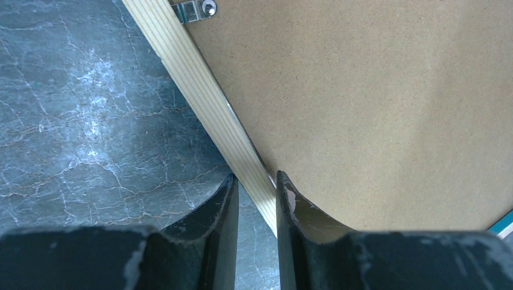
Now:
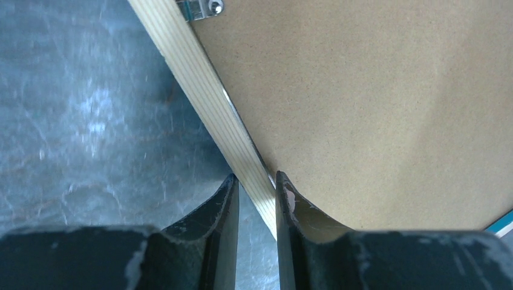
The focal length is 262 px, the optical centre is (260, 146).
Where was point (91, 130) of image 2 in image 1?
[92, 104]
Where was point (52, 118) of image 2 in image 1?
[53, 90]
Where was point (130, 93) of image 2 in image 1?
[132, 67]
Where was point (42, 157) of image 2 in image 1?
[41, 132]
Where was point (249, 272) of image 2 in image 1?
[253, 264]
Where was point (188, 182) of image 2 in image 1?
[190, 163]
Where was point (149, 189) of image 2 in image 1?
[150, 169]
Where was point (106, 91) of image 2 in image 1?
[108, 63]
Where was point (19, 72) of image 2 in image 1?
[21, 41]
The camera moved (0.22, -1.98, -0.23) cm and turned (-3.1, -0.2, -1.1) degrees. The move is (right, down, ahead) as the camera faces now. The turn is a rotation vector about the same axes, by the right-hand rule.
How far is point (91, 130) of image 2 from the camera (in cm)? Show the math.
Same point in image 1: (92, 104)
Lens distortion: small
Corrected for the turn = (92, 104) rotated by (3.1, 0.2, 1.1) degrees = (93, 86)
Shift in y = 86 - 130 = -44 px
Pixels from centre = 86 - 146 = -60 px
Depth = (focal length * move down - pixels from centre * move ahead) / shift = (262 * (-1.98) - (-60) * (-0.23)) / (-44) = (-518.76 - 13.8) / (-44) = -532.56 / (-44) = 12.1 cm
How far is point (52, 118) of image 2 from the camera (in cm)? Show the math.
Same point in image 1: (53, 90)
Lens distortion: small
Corrected for the turn = (53, 90) rotated by (3.1, 0.2, 1.1) degrees = (53, 71)
Shift in y = 71 - 118 = -47 px
Pixels from centre = 71 - 146 = -75 px
Depth = (focal length * move down - pixels from centre * move ahead) / shift = (262 * (-1.98) - (-75) * (-0.23)) / (-47) = (-518.76 - 17.25) / (-47) = -536.01 / (-47) = 11.4 cm
